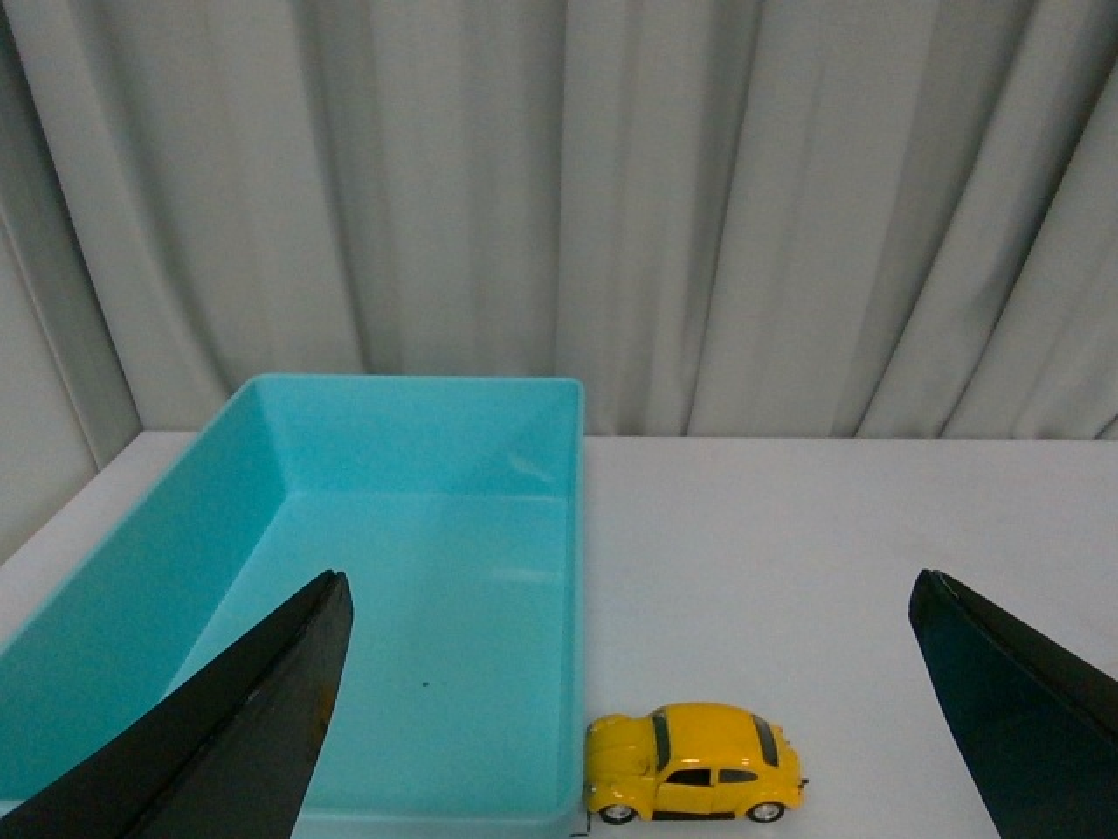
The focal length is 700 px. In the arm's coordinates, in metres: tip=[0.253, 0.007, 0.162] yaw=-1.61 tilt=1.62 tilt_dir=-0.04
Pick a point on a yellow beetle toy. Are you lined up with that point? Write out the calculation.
Yellow beetle toy: pixel (690, 766)
Spot straight below the gripper: below the image
Offset right in the image ~ 0.055 m
Offset up in the image ~ 0.125 m
Image right, in the arm's axes = (cos(yaw), sin(yaw)) = (cos(-1.61), sin(-1.61)) = (-0.039, -0.999)
Image up, in the arm's axes = (-sin(yaw), cos(yaw)) = (0.999, -0.039)
Move = offset right * image right + offset up * image up = 0.055 * (-0.039, -0.999) + 0.125 * (0.999, -0.039) = (0.123, -0.060) m
Target = tip + move = (0.253, 0.007) + (0.123, -0.060) = (0.376, -0.053) m
Length of the move = sqrt(0.123**2 + (-0.060)**2) = 0.137 m
Lined up (within 0.02 m)? 0.137 >= 0.02, so no
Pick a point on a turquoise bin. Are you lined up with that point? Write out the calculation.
Turquoise bin: pixel (420, 526)
Spot straight below the gripper: below the image
Offset right in the image ~ -0.105 m
Offset up in the image ~ 0.351 m
Image right, in the arm's axes = (cos(yaw), sin(yaw)) = (cos(-1.61), sin(-1.61)) = (-0.039, -0.999)
Image up, in the arm's axes = (-sin(yaw), cos(yaw)) = (0.999, -0.039)
Move = offset right * image right + offset up * image up = -0.105 * (-0.039, -0.999) + 0.351 * (0.999, -0.039) = (0.355, 0.091) m
Target = tip + move = (0.253, 0.007) + (0.355, 0.091) = (0.608, 0.098) m
Length of the move = sqrt(0.355**2 + 0.091**2) = 0.366 m
Lined up (within 0.02 m)? 0.366 >= 0.02, so no
